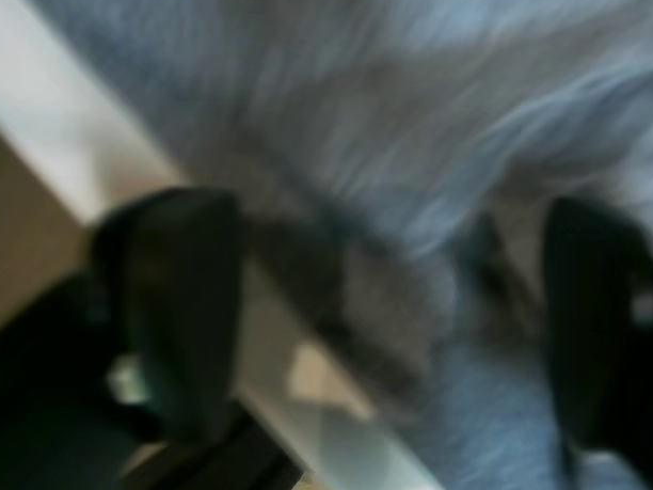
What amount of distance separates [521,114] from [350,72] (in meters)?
0.05

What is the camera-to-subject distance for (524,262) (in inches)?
6.40

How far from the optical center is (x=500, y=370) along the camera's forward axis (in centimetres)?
16.7

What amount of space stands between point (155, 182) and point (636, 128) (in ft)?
0.48

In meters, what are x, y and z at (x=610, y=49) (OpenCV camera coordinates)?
(0.075, -0.052, 0.152)

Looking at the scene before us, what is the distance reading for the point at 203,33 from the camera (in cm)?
18.8

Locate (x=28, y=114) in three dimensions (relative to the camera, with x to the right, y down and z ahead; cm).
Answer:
(-10.0, -4.3, 21.2)

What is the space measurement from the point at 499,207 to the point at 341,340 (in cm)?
6.3

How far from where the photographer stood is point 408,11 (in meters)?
0.17

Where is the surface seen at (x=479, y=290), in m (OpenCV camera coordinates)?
(0.045, 0.013, 0.166)

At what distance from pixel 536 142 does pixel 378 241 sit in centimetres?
5.3

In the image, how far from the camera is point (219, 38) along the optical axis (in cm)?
18.7

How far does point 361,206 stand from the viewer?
0.573ft

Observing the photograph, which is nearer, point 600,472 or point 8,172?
point 600,472

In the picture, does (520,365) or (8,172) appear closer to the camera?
(520,365)

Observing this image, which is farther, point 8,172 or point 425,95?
point 8,172

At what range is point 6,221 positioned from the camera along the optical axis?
3.669 feet

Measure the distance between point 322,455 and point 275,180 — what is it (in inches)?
3.49

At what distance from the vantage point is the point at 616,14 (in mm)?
151

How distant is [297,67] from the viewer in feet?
0.59
